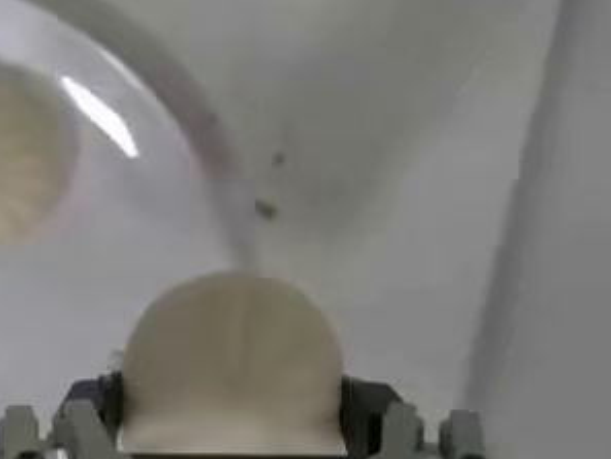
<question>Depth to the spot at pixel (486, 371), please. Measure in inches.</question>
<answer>17 inches.</answer>
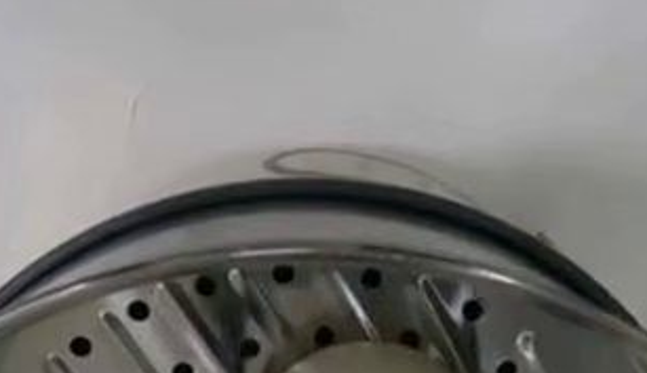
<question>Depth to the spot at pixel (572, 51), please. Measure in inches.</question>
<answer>14 inches.</answer>
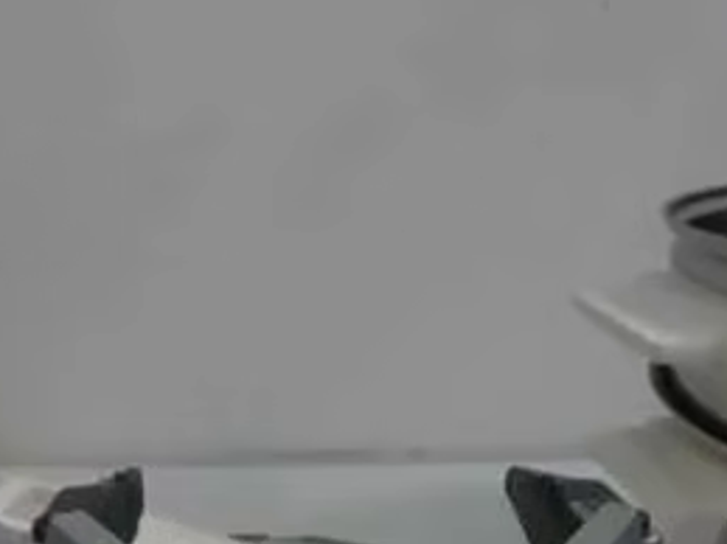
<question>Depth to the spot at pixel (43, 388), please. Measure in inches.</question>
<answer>27 inches.</answer>
